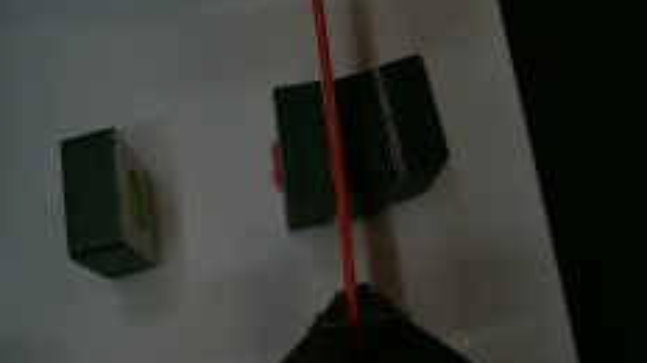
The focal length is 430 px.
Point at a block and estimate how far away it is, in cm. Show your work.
Position in the image: (107, 196)
Edges: (64, 207), (148, 200)
Size in the image = √((148 − 64)² + (207 − 200)²) = 84 px
Physical size ≈ 3.1 cm
Distance = focal length × physical size / size in the image = 430 × 3.1 / 84 = 15.9 cm
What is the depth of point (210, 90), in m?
0.196
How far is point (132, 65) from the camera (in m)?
0.197
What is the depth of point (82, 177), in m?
0.155
